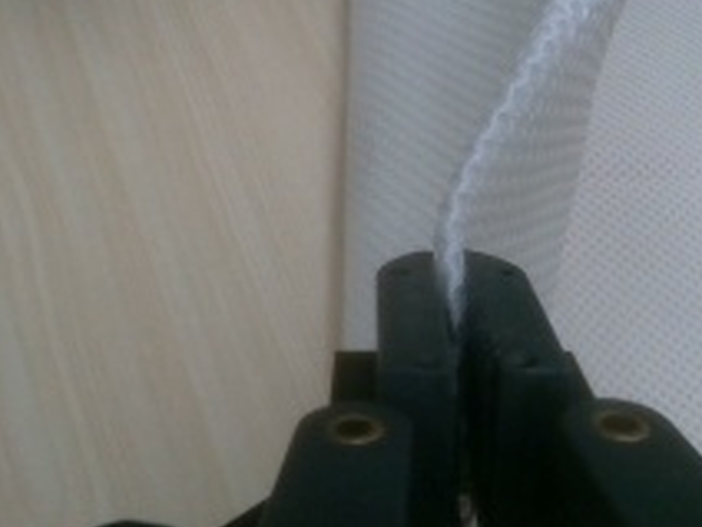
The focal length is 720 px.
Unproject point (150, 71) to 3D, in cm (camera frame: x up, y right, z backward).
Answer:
(6.7, -6.9, -25.2)

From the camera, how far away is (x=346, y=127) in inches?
9.93

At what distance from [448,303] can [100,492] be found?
0.149m

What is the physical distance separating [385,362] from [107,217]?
0.576ft

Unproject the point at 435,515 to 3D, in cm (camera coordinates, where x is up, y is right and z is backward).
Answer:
(-2.8, 0.9, -7.9)

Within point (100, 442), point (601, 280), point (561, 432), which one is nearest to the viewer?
point (561, 432)

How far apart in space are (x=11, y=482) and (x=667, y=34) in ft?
0.925

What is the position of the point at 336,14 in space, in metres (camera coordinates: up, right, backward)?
(0.093, -0.005, -0.269)

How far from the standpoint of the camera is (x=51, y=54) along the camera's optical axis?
0.250 m

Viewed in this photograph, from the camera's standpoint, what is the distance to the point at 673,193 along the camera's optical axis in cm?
26.0

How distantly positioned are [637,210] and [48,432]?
207 mm

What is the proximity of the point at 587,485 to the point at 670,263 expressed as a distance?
21.0cm

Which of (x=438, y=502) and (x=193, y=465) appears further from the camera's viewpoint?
(x=193, y=465)

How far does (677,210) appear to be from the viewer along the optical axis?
0.258 meters

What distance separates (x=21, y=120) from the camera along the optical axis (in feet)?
0.789

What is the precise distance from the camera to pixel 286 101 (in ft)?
0.833

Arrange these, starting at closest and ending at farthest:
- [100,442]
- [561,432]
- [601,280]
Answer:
1. [561,432]
2. [100,442]
3. [601,280]

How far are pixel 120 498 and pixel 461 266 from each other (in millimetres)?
145

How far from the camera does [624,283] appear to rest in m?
0.246

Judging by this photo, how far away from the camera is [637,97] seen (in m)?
0.273

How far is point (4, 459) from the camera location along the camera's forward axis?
0.204 meters

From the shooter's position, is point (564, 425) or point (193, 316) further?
point (193, 316)

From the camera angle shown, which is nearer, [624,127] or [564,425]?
[564,425]
